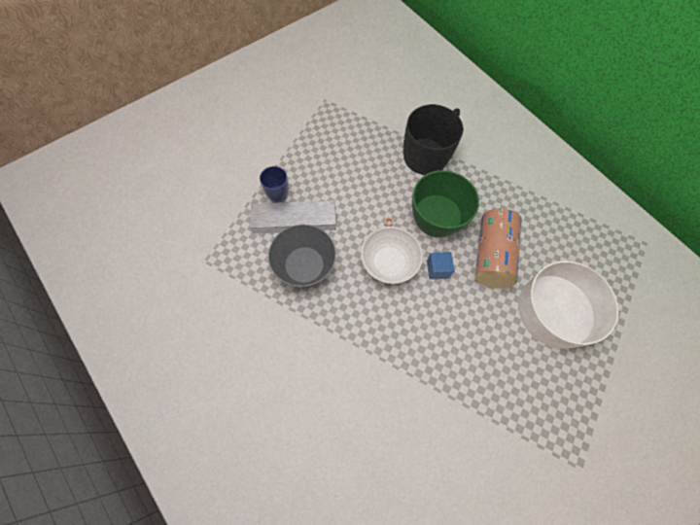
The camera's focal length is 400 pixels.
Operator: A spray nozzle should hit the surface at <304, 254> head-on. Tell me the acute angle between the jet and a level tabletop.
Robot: 90°
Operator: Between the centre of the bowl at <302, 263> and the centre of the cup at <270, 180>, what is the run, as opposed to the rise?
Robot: 150 mm
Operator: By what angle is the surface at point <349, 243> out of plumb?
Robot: 90°
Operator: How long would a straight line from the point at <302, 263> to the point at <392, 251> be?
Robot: 157 mm
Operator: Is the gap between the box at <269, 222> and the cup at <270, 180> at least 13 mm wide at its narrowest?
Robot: no
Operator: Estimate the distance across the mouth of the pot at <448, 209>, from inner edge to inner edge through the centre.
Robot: 106 mm
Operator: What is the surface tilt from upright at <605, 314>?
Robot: 4°
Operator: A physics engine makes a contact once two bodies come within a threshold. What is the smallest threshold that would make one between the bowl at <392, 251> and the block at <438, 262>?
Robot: 14 mm
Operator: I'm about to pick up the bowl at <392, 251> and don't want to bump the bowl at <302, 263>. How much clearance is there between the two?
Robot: 43 mm
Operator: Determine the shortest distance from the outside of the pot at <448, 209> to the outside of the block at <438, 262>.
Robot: 32 mm
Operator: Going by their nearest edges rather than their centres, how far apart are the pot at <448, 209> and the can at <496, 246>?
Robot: 18 mm
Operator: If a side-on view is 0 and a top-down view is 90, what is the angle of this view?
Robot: 68°
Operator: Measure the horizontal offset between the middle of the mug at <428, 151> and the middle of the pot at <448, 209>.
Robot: 133 mm
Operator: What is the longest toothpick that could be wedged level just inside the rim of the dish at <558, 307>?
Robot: 129 mm
